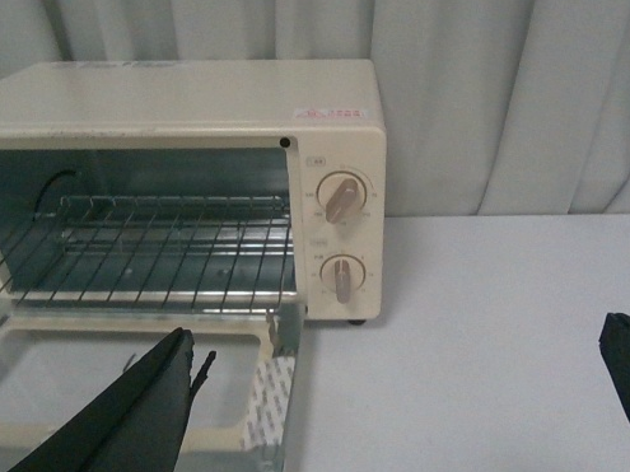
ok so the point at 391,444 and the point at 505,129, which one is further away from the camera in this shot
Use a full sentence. Comparing how far the point at 391,444 and the point at 505,129 are from the camera, the farther is the point at 505,129.
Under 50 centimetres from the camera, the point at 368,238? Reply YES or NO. YES
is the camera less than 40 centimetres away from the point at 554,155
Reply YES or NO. NO
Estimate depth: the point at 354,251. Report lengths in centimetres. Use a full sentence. The depth at the point at 354,251 is 35.6 centimetres.
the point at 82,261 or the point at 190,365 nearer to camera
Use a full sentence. The point at 82,261 and the point at 190,365 differ in depth, and the closer of them is the point at 190,365.
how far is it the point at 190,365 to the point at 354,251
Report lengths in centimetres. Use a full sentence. The Euclidean distance from the point at 190,365 to the point at 354,251 measures 25.9 centimetres.
